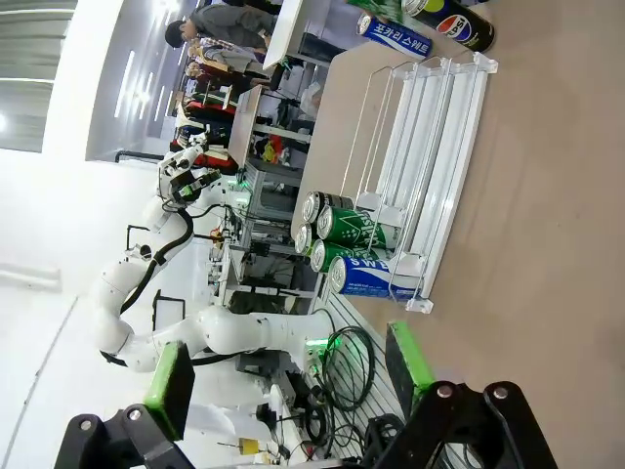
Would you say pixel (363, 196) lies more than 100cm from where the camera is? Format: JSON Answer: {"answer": false}
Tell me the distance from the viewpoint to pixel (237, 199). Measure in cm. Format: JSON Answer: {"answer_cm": 263.5}
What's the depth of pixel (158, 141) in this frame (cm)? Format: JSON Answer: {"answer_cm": 576.0}
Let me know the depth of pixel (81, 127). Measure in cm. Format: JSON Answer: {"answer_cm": 329.6}
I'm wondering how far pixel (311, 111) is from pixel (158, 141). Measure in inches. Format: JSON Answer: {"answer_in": 176.5}
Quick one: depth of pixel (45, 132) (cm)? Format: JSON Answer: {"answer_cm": 310.3}
